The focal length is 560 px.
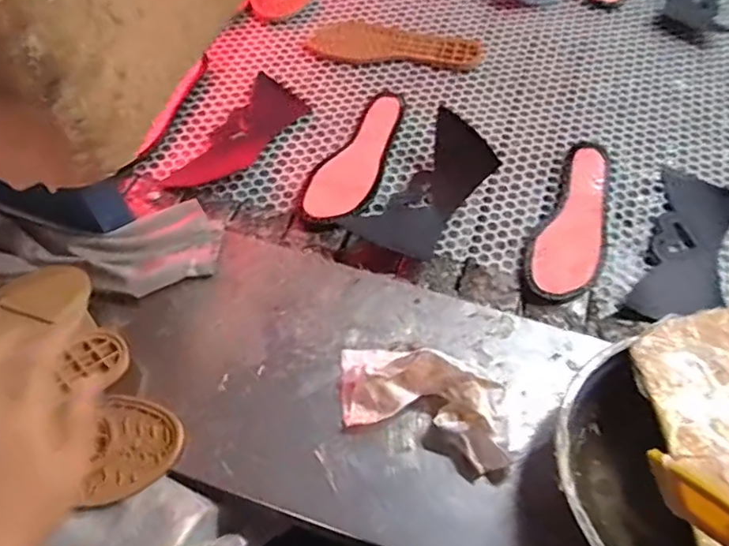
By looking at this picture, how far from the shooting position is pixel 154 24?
48.3cm

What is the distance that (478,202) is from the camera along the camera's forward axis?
0.648 m

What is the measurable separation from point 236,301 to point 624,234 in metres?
0.425

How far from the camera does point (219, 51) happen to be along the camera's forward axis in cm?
77.7

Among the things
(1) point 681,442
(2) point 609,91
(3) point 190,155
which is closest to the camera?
(1) point 681,442

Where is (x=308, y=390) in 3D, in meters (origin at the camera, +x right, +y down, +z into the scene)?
(-0.050, 0.104, 0.493)

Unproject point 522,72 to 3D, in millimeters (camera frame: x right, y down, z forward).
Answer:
(215, -272, 773)

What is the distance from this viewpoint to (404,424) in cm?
47.7

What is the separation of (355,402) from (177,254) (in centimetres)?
22.7

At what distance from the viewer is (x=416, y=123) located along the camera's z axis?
0.712 m

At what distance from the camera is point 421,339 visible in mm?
522

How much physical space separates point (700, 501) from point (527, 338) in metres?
0.204

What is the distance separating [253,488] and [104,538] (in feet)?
0.368

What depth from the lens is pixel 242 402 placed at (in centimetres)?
48.4

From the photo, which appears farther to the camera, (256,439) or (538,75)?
(538,75)

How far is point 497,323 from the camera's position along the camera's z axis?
53.3 cm

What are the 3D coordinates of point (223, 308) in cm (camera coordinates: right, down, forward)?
(-13.4, 3.4, 53.4)

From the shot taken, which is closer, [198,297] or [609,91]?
[198,297]

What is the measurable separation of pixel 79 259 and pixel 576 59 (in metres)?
0.679

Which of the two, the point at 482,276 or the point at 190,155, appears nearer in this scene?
the point at 482,276

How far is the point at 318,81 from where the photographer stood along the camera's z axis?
75.6cm

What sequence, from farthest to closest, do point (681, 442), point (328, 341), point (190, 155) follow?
point (190, 155) > point (328, 341) > point (681, 442)

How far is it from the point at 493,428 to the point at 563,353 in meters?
0.118
